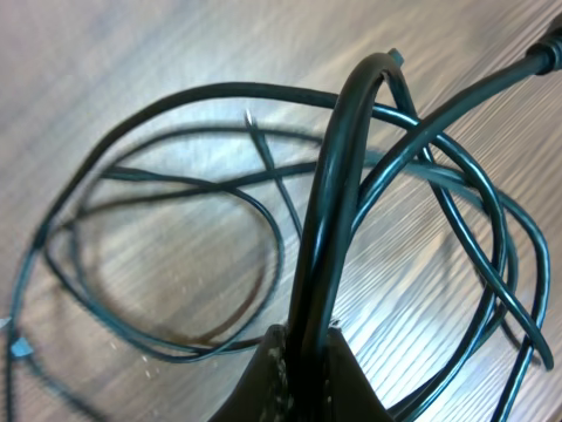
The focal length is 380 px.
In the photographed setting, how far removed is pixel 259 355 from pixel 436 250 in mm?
263

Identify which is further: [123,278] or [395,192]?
[395,192]

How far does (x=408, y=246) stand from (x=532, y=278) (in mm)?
123

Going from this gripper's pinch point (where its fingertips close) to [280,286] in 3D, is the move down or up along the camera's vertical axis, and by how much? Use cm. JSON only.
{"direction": "down", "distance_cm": 2.3}

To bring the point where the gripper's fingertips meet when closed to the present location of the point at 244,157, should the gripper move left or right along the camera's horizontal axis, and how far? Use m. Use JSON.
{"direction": "left", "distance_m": 0.034}

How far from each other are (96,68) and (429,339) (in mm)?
322

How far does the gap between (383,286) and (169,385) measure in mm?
173

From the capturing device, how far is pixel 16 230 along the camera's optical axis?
0.866ft

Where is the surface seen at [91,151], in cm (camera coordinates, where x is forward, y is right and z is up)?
(27.1, -12.9, 4.1)

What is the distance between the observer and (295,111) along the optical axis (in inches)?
11.45

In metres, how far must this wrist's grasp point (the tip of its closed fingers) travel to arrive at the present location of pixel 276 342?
0.016

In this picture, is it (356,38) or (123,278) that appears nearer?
(123,278)

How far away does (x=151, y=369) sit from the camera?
0.895 feet

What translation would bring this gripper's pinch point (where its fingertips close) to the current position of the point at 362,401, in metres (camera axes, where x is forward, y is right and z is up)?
(-0.036, 0.006, 0.004)

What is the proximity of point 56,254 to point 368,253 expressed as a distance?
221mm

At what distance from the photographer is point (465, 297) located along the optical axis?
12.05 inches

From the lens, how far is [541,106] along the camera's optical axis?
0.321m

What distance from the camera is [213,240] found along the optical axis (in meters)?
0.281

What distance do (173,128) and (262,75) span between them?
3.01 inches

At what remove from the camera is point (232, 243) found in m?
0.282

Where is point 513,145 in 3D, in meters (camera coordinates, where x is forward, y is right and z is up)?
(0.316, 0.204, 0.057)

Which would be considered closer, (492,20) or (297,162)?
(297,162)

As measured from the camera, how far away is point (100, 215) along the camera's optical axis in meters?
0.271

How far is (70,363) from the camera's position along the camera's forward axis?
0.874 ft

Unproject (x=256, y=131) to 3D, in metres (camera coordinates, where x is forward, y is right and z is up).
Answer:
(0.286, -0.017, 0.059)
